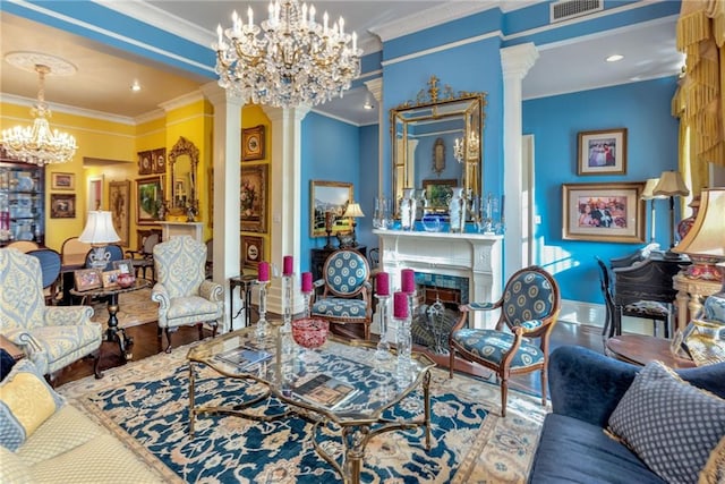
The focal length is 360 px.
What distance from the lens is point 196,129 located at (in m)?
5.57

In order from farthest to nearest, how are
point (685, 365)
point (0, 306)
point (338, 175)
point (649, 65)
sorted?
point (338, 175), point (649, 65), point (0, 306), point (685, 365)

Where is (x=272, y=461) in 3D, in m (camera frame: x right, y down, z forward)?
(-0.49, 1.21, 1.96)

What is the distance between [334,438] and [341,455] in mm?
159

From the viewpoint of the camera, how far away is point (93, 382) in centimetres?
289

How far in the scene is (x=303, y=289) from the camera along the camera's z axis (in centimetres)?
262

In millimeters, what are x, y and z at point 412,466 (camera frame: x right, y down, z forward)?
(273, 1214, 1927)

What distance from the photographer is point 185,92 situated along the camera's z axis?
556 cm

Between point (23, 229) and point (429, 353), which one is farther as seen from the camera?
point (23, 229)

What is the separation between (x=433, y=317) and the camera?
379cm

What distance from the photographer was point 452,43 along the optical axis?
3551mm

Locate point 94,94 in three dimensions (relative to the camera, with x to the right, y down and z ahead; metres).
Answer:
(-4.37, -2.40, 5.81)

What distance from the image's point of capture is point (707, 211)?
5.76 ft

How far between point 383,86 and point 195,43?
2136mm

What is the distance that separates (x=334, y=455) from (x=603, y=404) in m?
1.38

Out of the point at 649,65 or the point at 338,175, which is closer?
the point at 649,65

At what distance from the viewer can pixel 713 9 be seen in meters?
1.96

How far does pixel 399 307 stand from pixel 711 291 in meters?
1.67

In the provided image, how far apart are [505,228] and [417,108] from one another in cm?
154

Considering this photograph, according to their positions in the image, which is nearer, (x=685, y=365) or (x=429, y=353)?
(x=685, y=365)

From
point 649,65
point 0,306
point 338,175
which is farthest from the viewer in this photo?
point 338,175

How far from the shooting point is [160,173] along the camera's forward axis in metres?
6.68

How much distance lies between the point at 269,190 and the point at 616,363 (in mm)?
4749
